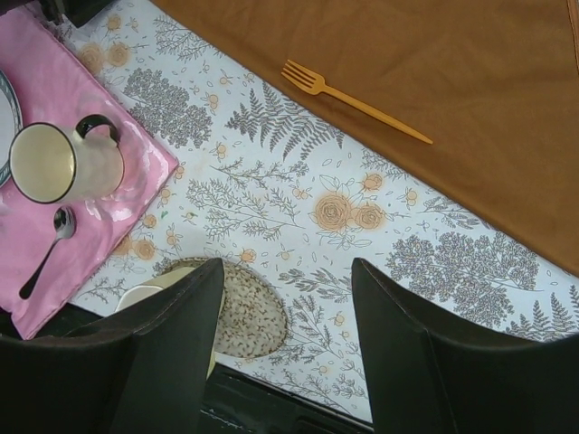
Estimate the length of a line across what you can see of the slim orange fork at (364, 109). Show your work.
True size ≈ 18.3 cm
Endpoints: (282, 68), (432, 143)
Apparent size = √((432 − 282)² + (143 − 68)²) = 168 px
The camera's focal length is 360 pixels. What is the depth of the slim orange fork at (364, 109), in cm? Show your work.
Depth = focal length × true size / apparent size = 360 × 18.3 / 168 = 39.2 cm
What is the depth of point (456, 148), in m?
0.370
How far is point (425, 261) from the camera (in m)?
0.395
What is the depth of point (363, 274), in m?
0.125
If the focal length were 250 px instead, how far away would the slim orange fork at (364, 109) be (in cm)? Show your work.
Depth = focal length × true size / apparent size = 250 × 18.3 / 168 = 27.2 cm
